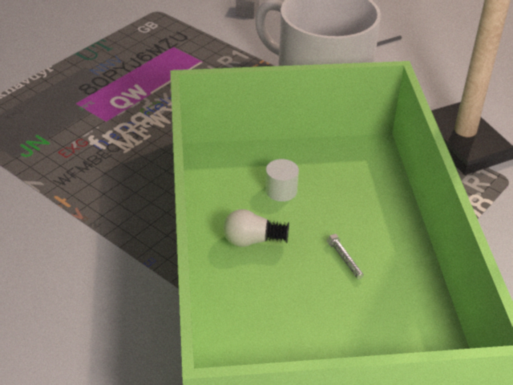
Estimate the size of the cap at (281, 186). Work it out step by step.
Real size ≈ 3.3 cm
Opposite edges: (281, 201), (283, 160)
Size in the image = √((283 − 281)² + (201 − 160)²) = 41 px
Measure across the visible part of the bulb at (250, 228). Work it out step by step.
Real size ≈ 4.9 cm
Opposite edges: (223, 228), (288, 228)
Size in the image = 288 − 223 = 65 px
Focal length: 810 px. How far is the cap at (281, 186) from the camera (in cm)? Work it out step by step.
Distance = focal length × real size / size in the image = 810 × 3.3 / 41 = 65.2 cm
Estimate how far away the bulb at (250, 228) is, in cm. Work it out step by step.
Distance = focal length × real size / size in the image = 810 × 4.9 / 65 = 61.1 cm
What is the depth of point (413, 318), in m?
0.569
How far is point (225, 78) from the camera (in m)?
0.666
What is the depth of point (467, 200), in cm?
55.4
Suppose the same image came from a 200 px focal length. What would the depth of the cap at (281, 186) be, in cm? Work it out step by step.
Distance = focal length × real size / size in the image = 200 × 3.3 / 41 = 16.1 cm
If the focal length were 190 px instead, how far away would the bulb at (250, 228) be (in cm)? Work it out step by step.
Distance = focal length × real size / size in the image = 190 × 4.9 / 65 = 14.3 cm
